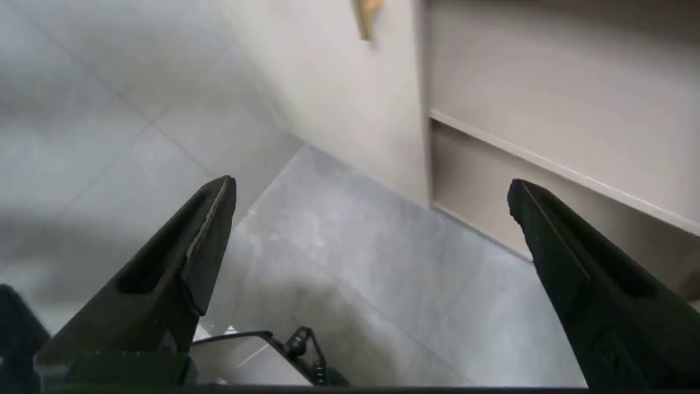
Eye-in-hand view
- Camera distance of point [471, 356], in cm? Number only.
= 70.8
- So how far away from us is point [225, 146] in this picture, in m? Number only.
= 0.814
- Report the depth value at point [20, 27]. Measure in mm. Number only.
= 469
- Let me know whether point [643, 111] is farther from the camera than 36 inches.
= No
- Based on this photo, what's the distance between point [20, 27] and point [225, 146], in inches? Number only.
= 15.4
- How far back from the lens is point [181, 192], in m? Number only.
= 0.786
